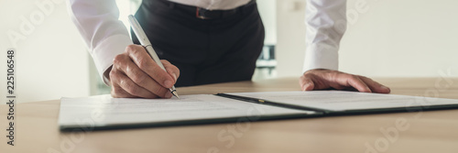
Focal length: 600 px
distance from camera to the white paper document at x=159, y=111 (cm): 63.3
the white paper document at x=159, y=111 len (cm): 27.0
